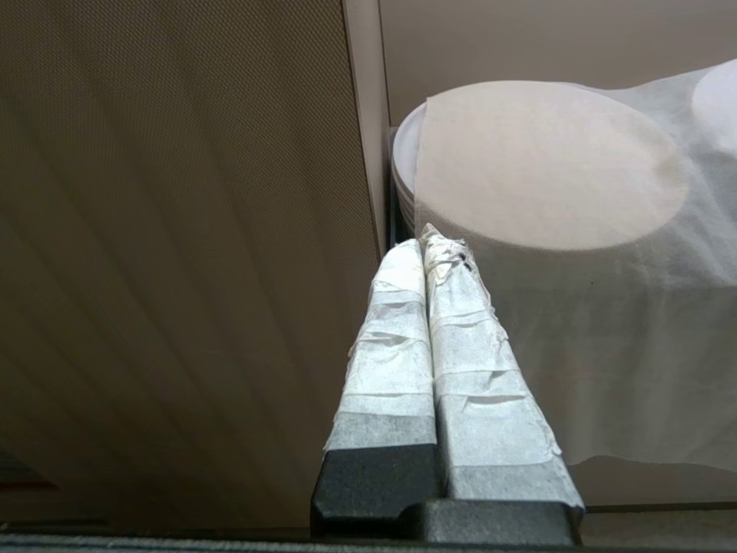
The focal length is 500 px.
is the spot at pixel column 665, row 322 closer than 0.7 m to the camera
Yep

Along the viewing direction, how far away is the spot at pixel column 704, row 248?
~342 mm

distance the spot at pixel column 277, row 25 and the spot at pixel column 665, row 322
~339 mm

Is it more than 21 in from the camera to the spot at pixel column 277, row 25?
Nope

